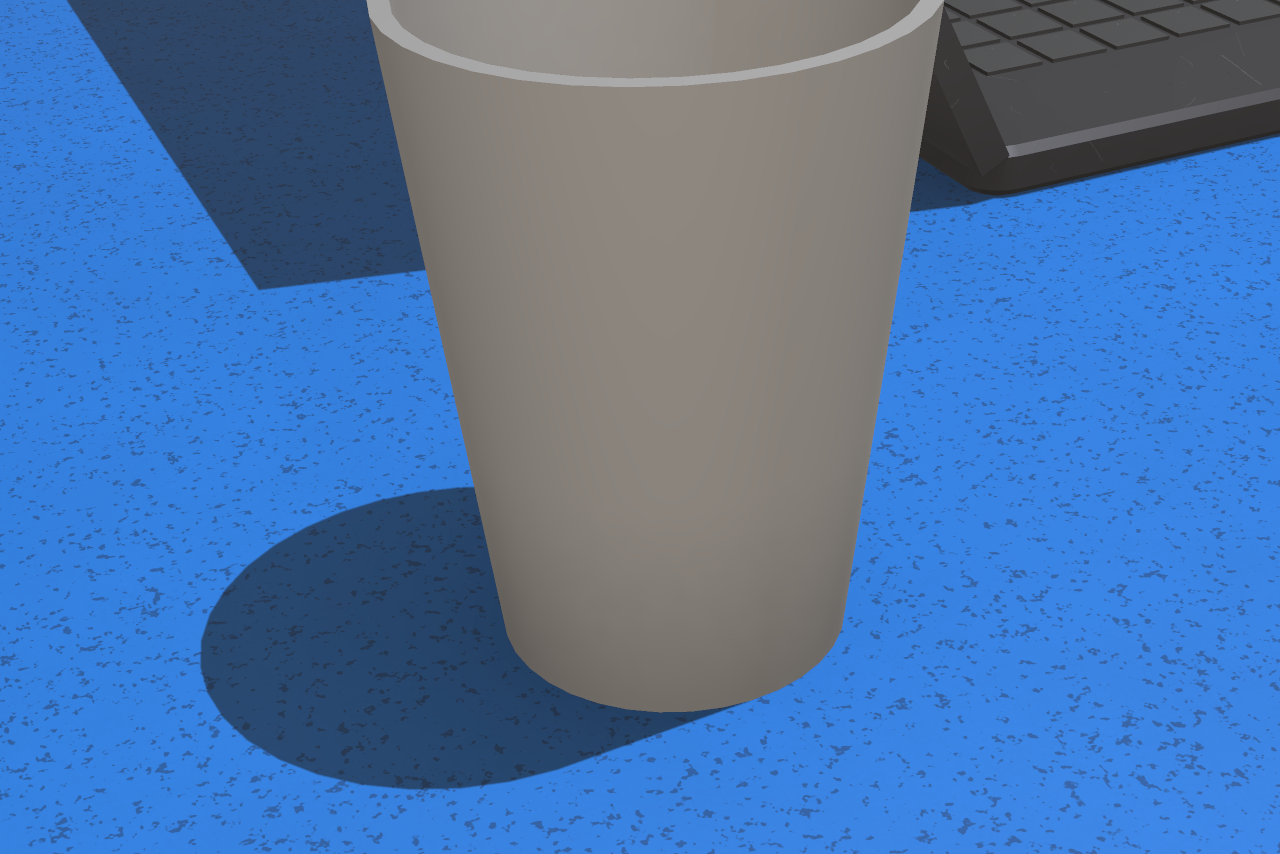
Q: Pick the farther one: pixel (507, 3) or the cup near (664, 312).
A: pixel (507, 3)
Q: From the camera, how far is pixel (373, 67)?
A: 55.0 centimetres
Q: Ranking pixel (1053, 5) and pixel (532, 51) by distance from the camera, which comes out farther?
A: pixel (1053, 5)
